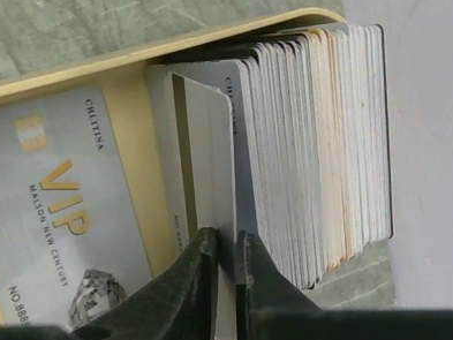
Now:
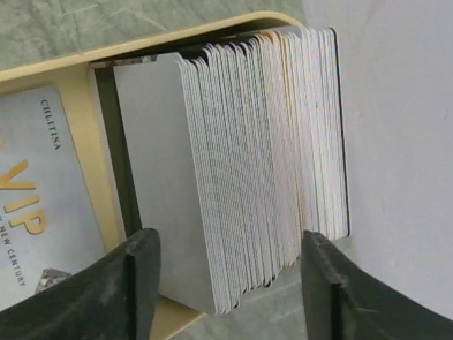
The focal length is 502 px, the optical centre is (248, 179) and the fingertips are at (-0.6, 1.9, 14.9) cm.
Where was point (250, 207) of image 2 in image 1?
[298, 207]
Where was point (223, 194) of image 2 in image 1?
[274, 194]
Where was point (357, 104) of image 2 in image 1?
[398, 101]
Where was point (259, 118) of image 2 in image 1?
[308, 118]
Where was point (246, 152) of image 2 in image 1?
[294, 153]
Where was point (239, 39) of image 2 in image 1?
[287, 37]
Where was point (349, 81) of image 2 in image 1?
[389, 77]
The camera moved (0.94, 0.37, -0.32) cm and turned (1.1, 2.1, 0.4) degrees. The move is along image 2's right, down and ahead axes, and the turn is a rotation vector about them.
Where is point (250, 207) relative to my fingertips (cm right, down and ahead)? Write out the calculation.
Same point in image 1: (298, 207)
Lens distortion: small
With the camera's turn undone = (298, 207) rotated by (-1.1, -2.1, -0.4) degrees = (280, 216)
Parallax in x = 280 - 250 = 30 px
Pixels from centre = 280 - 248 = 32 px
Depth = (focal length * move right - pixels from centre * move ahead) / parallax = (502 * 0.94 - 32 * (-0.32)) / 30 = (471.88 - (-10.24)) / 30 = 482.12 / 30 = 16.1 cm
Right of the camera = (x - centre x) * depth / focal length = (250 - 248) * 16.1 / 502 = 0.1 cm
Down from the camera = (y - centre y) * depth / focal length = (207 - 179) * 16.1 / 502 = 0.9 cm
Offset = (right, down, depth) - fingertips = (0.1, 0.9, 16.1) - (-0.6, 1.9, 14.9) = (0.7, -1.0, 1.2) cm
Would closing now pinch that exact spot? maybe
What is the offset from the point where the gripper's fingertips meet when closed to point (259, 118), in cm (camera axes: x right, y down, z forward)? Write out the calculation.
Same point in image 1: (308, 118)
Lens distortion: small
With the camera's turn undone = (308, 118) rotated by (-1.1, -2.1, -0.4) degrees = (289, 128)
Parallax in x = 289 - 259 = 30 px
Pixels from centre = 289 - 248 = 41 px
Depth = (focal length * move right - pixels from centre * move ahead) / parallax = (502 * 0.94 - 41 * (-0.32)) / 30 = (471.88 - (-13.12)) / 30 = 485 / 30 = 16.2 cm
Right of the camera = (x - centre x) * depth / focal length = (259 - 248) * 16.2 / 502 = 0.4 cm
Down from the camera = (y - centre y) * depth / focal length = (118 - 179) * 16.2 / 502 = -2.0 cm
Offset = (right, down, depth) - fingertips = (0.4, -2.0, 16.2) - (-0.6, 1.9, 14.9) = (1.0, -3.9, 1.3) cm
Would closing now pinch that exact spot? no
